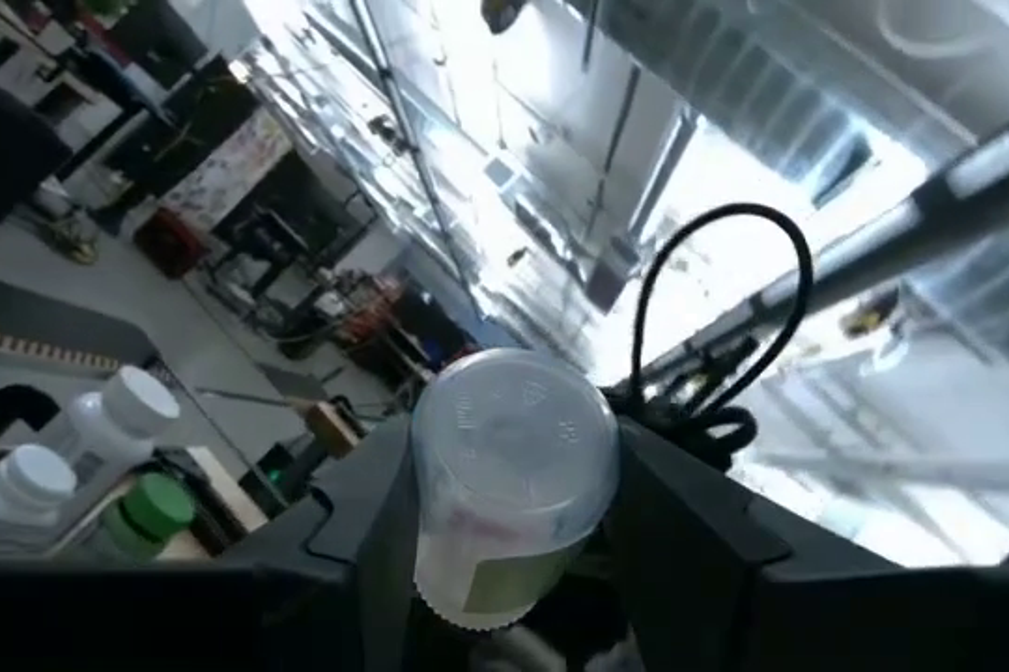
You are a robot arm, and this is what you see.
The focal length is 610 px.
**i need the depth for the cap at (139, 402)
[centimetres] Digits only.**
41.2

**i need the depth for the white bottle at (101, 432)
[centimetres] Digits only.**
40.5

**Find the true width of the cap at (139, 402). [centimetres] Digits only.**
4.7

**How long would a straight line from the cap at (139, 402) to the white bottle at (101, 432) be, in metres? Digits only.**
0.030

